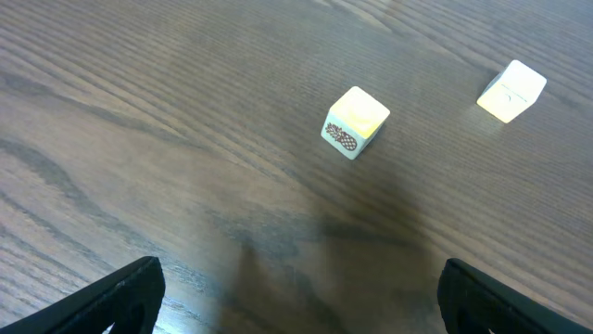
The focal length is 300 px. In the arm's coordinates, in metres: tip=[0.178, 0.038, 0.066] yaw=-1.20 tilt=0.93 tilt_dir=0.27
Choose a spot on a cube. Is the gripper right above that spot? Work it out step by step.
Cube: pixel (357, 116)
Going straight down, the gripper lands at: (276, 292)
Offset right in the picture ≈ 0.043 m
Offset up in the picture ≈ 0.098 m
Picture right, in the arm's axes = (cos(yaw), sin(yaw)) = (cos(-1.20), sin(-1.20)) = (0.362, -0.932)
Picture up, in the arm's axes = (-sin(yaw), cos(yaw)) = (0.932, 0.362)
Move = offset right * picture right + offset up * picture up = 0.043 * (0.362, -0.932) + 0.098 * (0.932, 0.362) = (0.107, -0.005) m
Target = tip + move = (0.178, 0.038) + (0.107, -0.005) = (0.285, 0.033) m
Length of the move = sqrt(0.107^2 + (-0.005)^2) = 0.107 m
Lined up (within 0.02 m)? 0.107 >= 0.02, so no
